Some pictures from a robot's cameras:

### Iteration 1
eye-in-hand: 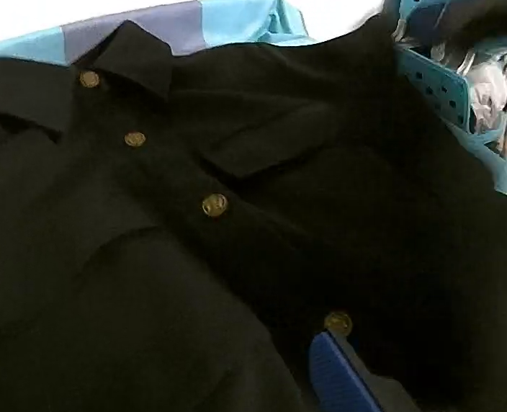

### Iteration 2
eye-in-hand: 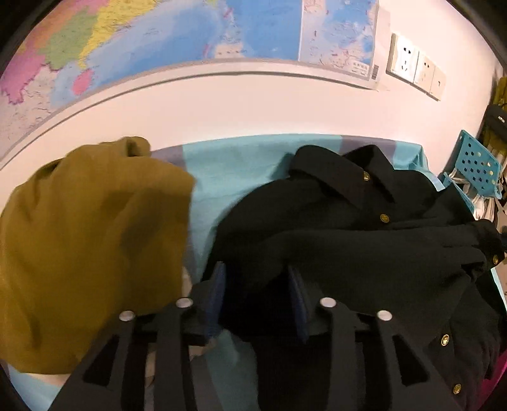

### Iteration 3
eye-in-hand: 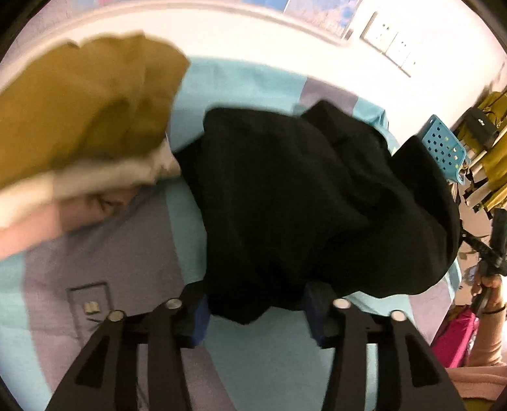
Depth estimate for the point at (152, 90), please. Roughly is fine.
0.11 m
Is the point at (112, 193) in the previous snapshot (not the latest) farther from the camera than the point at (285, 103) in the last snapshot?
Nope
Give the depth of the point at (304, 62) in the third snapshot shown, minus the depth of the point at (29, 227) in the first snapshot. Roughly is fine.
0.11 m
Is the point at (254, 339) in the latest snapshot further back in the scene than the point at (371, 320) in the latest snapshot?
Yep
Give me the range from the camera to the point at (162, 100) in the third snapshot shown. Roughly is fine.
0.13 m
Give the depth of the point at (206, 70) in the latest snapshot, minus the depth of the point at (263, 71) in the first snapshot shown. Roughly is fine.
-0.10 m
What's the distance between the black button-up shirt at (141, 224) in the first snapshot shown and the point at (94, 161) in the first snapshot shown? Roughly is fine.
0.06 m
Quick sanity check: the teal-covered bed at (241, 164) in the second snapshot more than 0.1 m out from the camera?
Yep
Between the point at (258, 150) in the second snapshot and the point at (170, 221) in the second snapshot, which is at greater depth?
The point at (258, 150) in the second snapshot
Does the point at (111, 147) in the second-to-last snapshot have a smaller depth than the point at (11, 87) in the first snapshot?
Yep
